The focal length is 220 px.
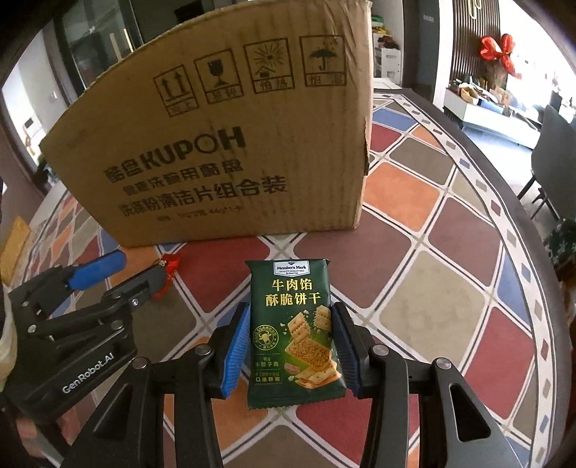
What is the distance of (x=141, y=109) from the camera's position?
0.074 meters

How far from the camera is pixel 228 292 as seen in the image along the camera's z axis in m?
0.151

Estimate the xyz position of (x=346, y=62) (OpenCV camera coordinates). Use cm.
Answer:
(2.2, -7.3, 6.3)

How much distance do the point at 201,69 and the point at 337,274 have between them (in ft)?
0.462

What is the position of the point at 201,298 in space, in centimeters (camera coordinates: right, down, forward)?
(-6.6, 3.7, 15.0)

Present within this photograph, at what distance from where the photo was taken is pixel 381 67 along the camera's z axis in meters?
2.184

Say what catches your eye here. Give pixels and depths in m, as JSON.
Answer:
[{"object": "table", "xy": [450, 259], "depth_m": 0.137}, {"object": "green cracker packet", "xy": [293, 335], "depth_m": 0.109}]

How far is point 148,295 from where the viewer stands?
115 mm

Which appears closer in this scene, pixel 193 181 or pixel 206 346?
pixel 206 346

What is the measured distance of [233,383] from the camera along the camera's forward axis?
0.243ft

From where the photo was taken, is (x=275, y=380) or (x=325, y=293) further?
(x=325, y=293)

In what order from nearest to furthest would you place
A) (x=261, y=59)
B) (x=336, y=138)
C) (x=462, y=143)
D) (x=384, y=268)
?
(x=261, y=59)
(x=336, y=138)
(x=384, y=268)
(x=462, y=143)

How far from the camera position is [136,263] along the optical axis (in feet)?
0.583

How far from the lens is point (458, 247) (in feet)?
0.464

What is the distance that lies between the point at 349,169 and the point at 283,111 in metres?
0.048

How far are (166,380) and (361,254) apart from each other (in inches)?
5.48

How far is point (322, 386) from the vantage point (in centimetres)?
9.7

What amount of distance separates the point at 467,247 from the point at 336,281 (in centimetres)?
11.7
